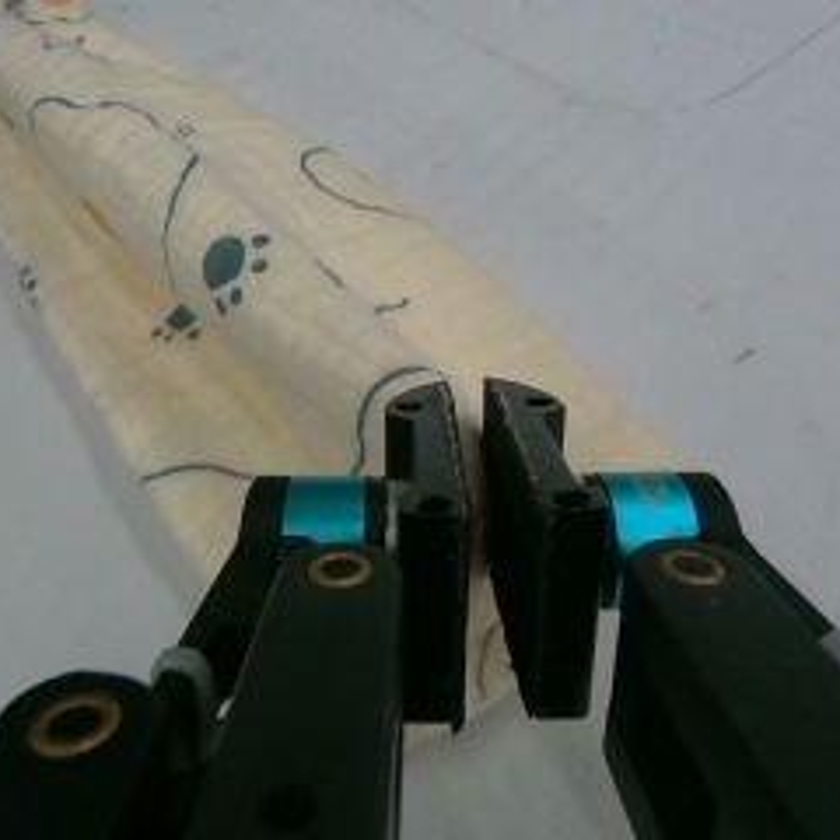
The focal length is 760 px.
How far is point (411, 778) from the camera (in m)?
0.125
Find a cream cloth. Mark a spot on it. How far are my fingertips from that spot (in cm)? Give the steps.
Where the fingertips would meet: at (447, 478), depth ≈ 11.2 cm
Cream cloth: at (250, 295), depth ≈ 16.3 cm
Ahead = object depth - fingertip depth = 16.3 - 11.2 = 5.1 cm
Right of the fingertips ≈ -3.8 cm
Down from the fingertips ≈ -3.5 cm
Straight-line distance = √(ahead² + right² + down²) = √(5.1² + (-3.8)² + (-3.5)²) = 7.3 cm
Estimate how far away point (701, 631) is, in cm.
6.1
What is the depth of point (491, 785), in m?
0.122
